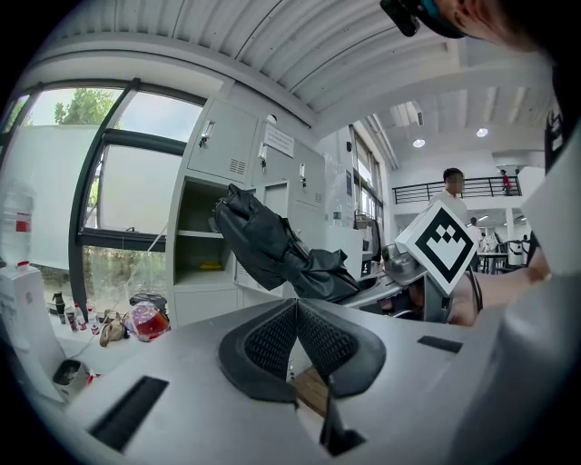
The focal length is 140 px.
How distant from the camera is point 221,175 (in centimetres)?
52.5

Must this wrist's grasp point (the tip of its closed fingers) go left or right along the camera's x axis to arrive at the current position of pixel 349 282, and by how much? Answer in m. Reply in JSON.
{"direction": "right", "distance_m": 0.061}

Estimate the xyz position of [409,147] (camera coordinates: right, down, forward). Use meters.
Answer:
(4.780, -3.440, 4.016)

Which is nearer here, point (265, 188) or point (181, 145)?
point (265, 188)

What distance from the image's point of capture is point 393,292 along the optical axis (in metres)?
0.106

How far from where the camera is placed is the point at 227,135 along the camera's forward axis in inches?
20.86

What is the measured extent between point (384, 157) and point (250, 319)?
22.927 ft

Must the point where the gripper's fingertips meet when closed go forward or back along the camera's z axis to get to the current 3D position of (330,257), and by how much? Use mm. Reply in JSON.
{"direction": "forward", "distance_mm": 51}

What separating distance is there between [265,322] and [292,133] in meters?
1.847

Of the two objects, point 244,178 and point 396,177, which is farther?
point 396,177

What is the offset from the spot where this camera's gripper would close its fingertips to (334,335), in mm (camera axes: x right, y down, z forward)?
(15, 3, -48)

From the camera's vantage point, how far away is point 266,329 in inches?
2.55

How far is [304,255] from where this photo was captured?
6.15 inches

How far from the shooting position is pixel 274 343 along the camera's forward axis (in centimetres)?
6.9

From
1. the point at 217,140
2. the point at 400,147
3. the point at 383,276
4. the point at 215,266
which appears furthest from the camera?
the point at 400,147

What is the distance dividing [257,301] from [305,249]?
0.580 m

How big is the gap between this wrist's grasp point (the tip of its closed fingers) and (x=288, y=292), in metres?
0.391

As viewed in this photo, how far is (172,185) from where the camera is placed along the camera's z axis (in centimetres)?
90.1

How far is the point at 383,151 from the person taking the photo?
4.550 metres

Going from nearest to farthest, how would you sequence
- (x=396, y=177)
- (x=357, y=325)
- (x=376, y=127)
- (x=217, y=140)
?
(x=357, y=325) → (x=217, y=140) → (x=376, y=127) → (x=396, y=177)

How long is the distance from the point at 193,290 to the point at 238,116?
2.736ft

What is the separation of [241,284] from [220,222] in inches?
17.26

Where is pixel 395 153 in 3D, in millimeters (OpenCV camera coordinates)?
(4492, -3450, 4655)

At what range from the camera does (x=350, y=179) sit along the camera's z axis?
2.285 metres

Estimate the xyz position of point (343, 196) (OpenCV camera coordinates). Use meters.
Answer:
(0.484, -0.334, 1.226)

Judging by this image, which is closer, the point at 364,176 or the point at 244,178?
the point at 244,178

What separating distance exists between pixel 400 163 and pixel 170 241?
7.775 m
